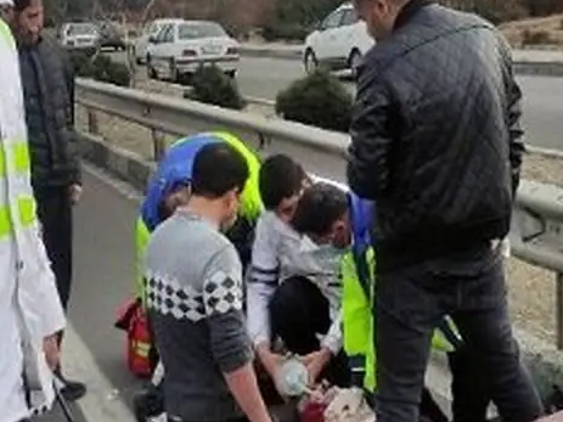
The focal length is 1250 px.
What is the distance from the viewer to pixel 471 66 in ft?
11.5

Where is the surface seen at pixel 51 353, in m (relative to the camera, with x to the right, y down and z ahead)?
(-0.53, 0.33, 2.90)

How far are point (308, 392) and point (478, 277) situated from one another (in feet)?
3.46

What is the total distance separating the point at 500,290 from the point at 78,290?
14.7ft

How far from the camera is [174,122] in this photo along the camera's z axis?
11.2 metres

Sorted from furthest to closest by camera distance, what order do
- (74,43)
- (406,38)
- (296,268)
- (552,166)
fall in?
(74,43), (552,166), (296,268), (406,38)

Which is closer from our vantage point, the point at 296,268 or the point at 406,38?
the point at 406,38

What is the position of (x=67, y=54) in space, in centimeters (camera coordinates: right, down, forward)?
(-111, -81, 647)

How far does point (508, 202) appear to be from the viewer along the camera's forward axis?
3.64 meters

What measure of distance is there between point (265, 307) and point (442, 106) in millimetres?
1743

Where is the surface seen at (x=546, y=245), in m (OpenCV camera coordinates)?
(1.00, 0.13, 4.65)

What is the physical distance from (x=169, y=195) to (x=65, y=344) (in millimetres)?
1782

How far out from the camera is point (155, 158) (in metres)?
12.6

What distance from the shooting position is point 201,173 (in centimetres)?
409

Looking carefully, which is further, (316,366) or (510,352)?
(316,366)

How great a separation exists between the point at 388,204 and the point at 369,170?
0.49ft

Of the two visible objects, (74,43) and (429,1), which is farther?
(74,43)

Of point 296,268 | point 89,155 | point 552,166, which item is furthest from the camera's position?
point 89,155

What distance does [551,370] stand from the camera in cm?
458

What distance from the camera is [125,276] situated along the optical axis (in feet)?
26.7

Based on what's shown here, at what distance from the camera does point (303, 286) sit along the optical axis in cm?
508

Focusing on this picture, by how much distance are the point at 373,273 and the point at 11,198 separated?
4.84ft

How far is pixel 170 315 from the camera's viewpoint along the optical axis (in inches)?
160
